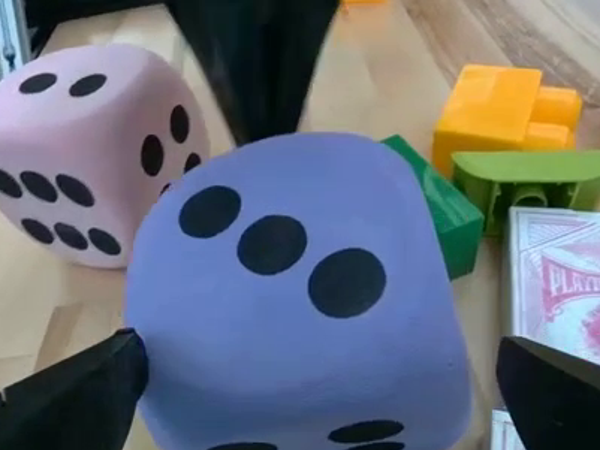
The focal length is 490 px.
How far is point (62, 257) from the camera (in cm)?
25.3
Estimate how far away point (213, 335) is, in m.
0.109
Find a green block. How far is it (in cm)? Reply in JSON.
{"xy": [504, 178], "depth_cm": 19.5}
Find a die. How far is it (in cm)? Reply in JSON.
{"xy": [89, 133], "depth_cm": 18.4}
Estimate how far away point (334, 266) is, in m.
0.108
